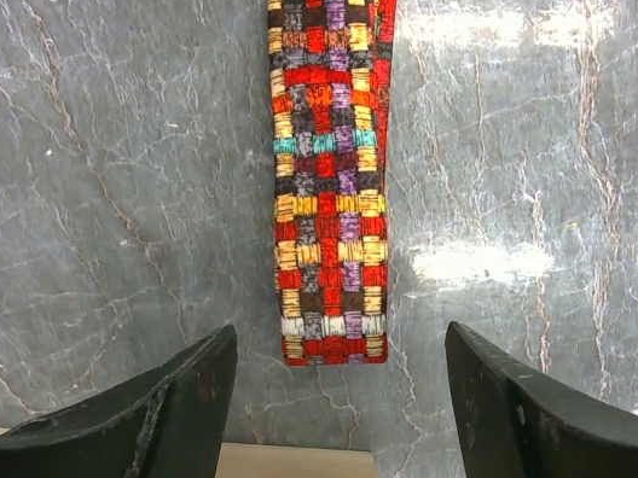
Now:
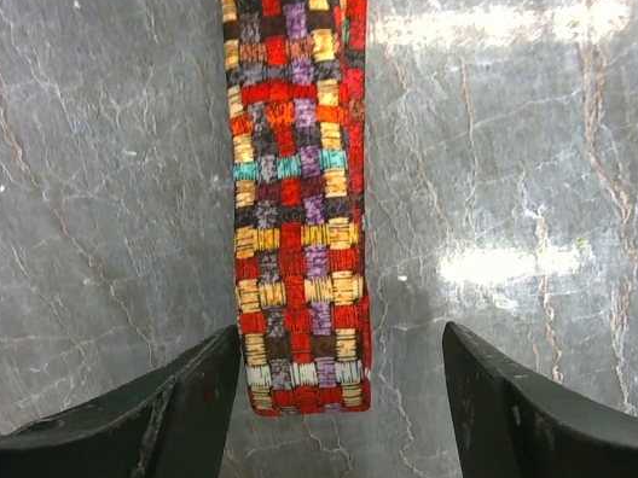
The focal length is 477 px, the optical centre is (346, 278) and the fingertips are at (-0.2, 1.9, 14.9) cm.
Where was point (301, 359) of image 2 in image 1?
[331, 313]
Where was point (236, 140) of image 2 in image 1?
[277, 117]
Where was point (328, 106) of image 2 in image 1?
[361, 91]
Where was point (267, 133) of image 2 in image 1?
[306, 112]
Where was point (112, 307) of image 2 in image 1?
[146, 268]
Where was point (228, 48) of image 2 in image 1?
[272, 34]
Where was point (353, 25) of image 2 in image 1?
[384, 21]
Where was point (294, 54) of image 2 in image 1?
[331, 43]
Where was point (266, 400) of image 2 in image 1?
[298, 349]
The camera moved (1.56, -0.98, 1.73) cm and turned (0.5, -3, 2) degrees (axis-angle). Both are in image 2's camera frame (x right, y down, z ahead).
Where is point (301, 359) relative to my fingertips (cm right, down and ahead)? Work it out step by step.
Match in image 1: (331, 313)
Lens distortion: small
Corrected for the turn = (331, 313) rotated by (-0.5, 3, -2) degrees = (357, 317)
Shift in x = 357 - 301 = 56 px
Pixels from centre = 357 - 346 = 11 px
Depth = (focal length × move right - pixels from centre × move ahead) / shift = (477 × 1.56 - 11 × 1.73) / 56 = (744.12 - 19.03) / 56 = 725.09 / 56 = 12.9 cm
Right of the camera = (x - centre x) × depth / focal length = (301 - 346) × 12.9 / 477 = -1.2 cm
Down from the camera = (y - centre y) × depth / focal length = (359 - 278) × 12.9 / 477 = 2.2 cm
From the fingertips = (right, down, depth) - fingertips = (-1.2, 2.2, 12.9) - (-0.2, 1.9, 14.9) = (-1.0, 0.3, -2.0) cm
If I closed now, would that point be between the fingertips? maybe
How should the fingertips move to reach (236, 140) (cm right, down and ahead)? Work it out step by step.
Match in image 1: (277, 117)
Lens distortion: small
Corrected for the turn = (277, 117) rotated by (-0.5, 3, -2) degrees = (297, 125)
Shift in x = 297 - 236 = 61 px
Pixels from centre = 297 - 346 = -49 px
Depth = (focal length × move right - pixels from centre × move ahead) / shift = (477 × 1.56 - (-49) × 1.73) / 61 = (744.12 - (-84.77)) / 61 = 828.89 / 61 = 13.6 cm
Right of the camera = (x - centre x) × depth / focal length = (236 - 346) × 13.6 / 477 = -3.1 cm
Down from the camera = (y - centre y) × depth / focal length = (140 - 278) × 13.6 / 477 = -3.9 cm
From the fingertips = (right, down, depth) - fingertips = (-3.1, -3.9, 13.6) - (-0.2, 1.9, 14.9) = (-2.9, -5.8, -1.3) cm
If I closed now, would that point be between the fingertips? no
